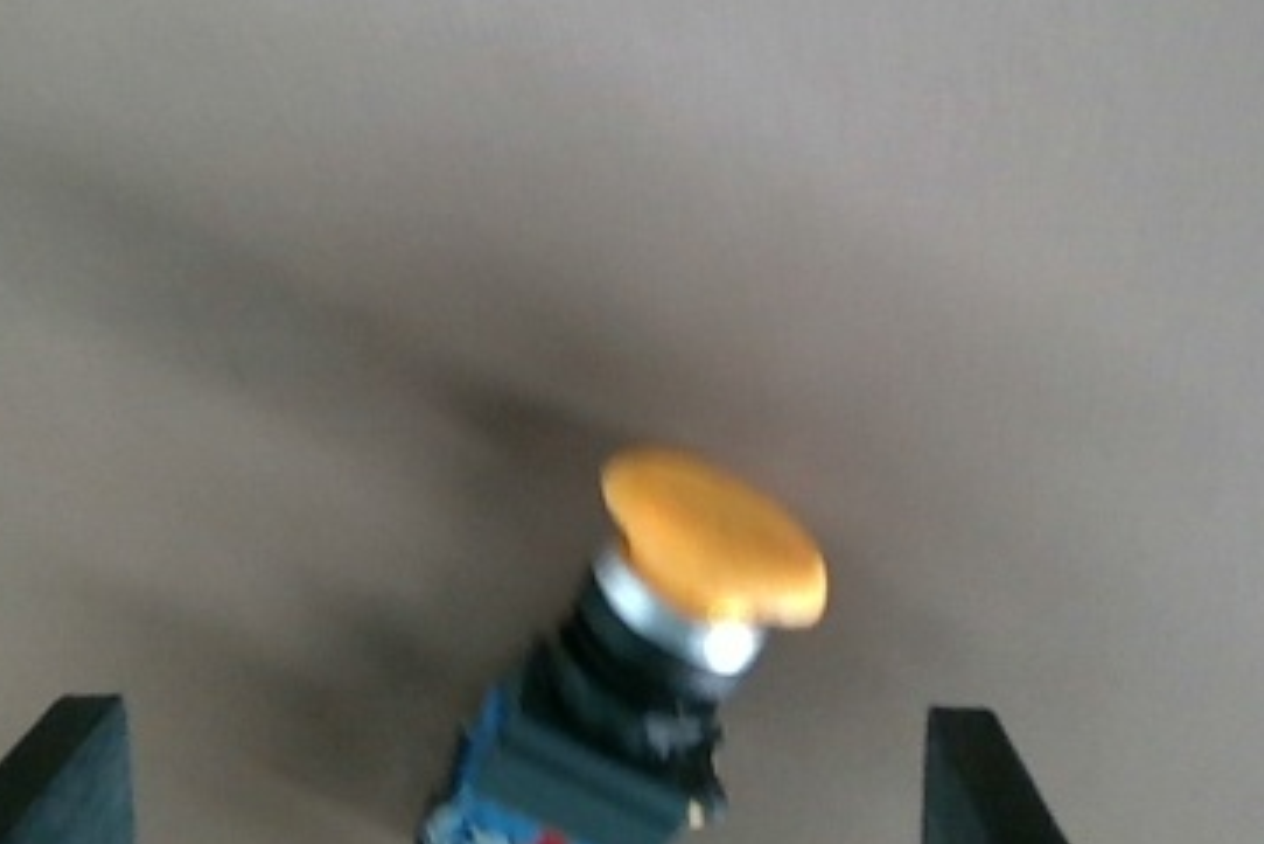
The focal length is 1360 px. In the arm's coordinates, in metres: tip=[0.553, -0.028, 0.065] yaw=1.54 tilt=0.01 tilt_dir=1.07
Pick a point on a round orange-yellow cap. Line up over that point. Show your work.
Round orange-yellow cap: at (695, 600)
Going straight down, the gripper lands at: (558, 548)
Gap right in the picture ≈ 0.022 m
Gap up in the picture ≈ 0.001 m
Picture right, in the arm's axes = (cos(yaw), sin(yaw)) = (cos(1.54), sin(1.54)) = (0.031, 1.000)
Picture up, in the arm's axes = (-sin(yaw), cos(yaw)) = (-1.000, 0.031)
Move = gap right * picture right + gap up * picture up = 0.022 * (0.031, 1.000) + 0.001 * (-1.000, 0.031) = (0.000, 0.022) m
Target = tip + move = (0.553, -0.028) + (0.000, 0.022) = (0.553, -0.006) m
Distance to move = sqrt(0.000^2 + 0.022^2) = 0.022 m
Lined up already (within 0.02 m)? 0.022 >= 0.02, so no
